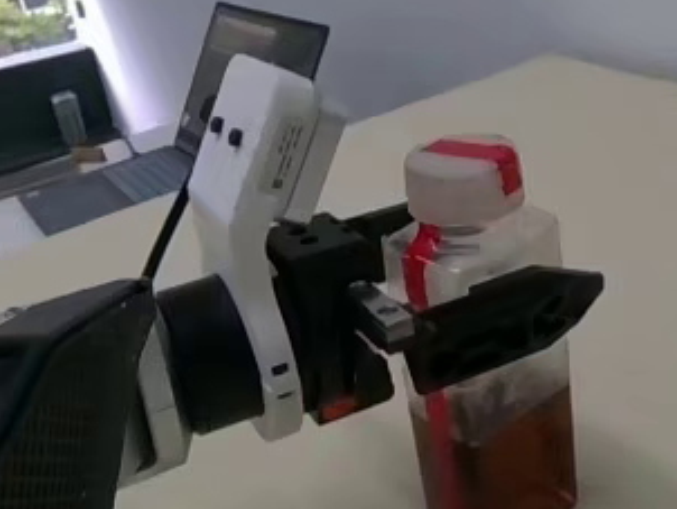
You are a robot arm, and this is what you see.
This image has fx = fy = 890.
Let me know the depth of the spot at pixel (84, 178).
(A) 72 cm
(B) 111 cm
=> B
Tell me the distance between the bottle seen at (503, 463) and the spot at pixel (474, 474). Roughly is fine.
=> 1 cm.
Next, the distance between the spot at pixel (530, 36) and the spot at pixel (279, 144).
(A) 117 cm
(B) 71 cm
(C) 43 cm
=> B
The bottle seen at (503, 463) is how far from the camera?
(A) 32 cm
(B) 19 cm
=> A
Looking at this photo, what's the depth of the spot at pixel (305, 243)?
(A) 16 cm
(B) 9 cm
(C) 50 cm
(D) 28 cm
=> D
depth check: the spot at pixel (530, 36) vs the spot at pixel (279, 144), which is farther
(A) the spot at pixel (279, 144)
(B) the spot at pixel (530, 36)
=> B
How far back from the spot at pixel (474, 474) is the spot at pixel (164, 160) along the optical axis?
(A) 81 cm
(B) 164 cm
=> A
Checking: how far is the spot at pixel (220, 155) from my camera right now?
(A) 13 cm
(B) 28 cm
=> B
